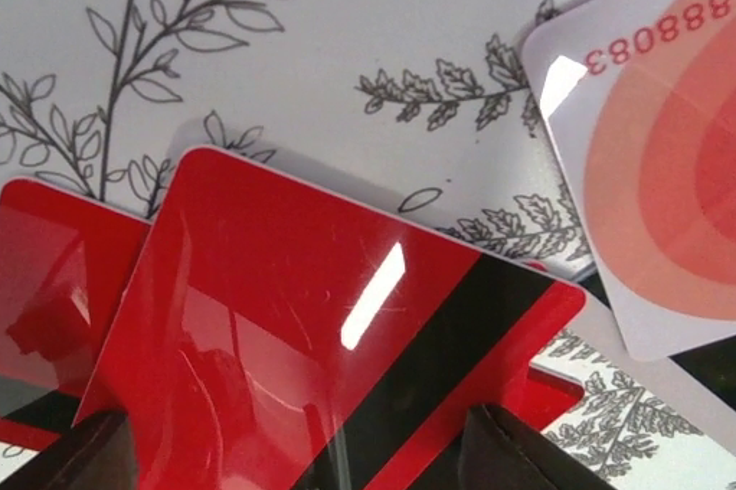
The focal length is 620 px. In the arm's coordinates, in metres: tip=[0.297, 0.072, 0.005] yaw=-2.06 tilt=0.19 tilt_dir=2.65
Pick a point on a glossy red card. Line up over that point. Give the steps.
Glossy red card: pixel (321, 326)
Spot straight below the gripper: (304, 443)
Gap right in the image ≈ 0.002 m
Gap up in the image ≈ 0.024 m
Image right, in the arm's axes = (cos(yaw), sin(yaw)) = (cos(-2.06), sin(-2.06)) = (-0.470, -0.883)
Image up, in the arm's axes = (-sin(yaw), cos(yaw)) = (0.883, -0.470)
Move = gap right × image right + gap up × image up = 0.002 × (-0.470, -0.883) + 0.024 × (0.883, -0.470) = (0.020, -0.013) m
New position = tip + move = (0.297, 0.072) + (0.020, -0.013) = (0.317, 0.059) m
Length of the move = √(0.020² + (-0.013)²) = 0.024 m
Already lined up (within 0.02 m)? 0.024 ≥ 0.02, so no
